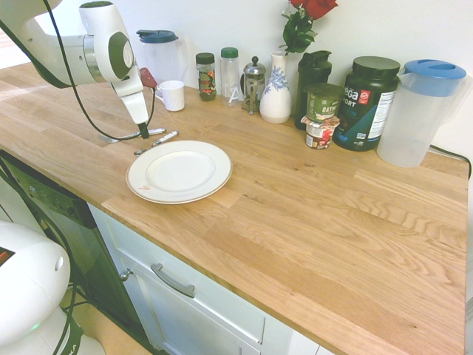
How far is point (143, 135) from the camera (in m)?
0.826
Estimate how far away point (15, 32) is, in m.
0.468
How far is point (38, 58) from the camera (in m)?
0.536
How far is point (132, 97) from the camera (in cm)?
69.2
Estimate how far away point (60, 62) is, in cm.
56.3
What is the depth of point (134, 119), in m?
0.719
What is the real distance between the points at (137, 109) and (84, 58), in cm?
16.5
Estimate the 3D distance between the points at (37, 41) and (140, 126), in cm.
31.3
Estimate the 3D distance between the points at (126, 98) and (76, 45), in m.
0.153
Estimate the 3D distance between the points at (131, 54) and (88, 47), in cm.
9.7
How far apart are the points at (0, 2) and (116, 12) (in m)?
0.255
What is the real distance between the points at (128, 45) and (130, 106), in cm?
13.6
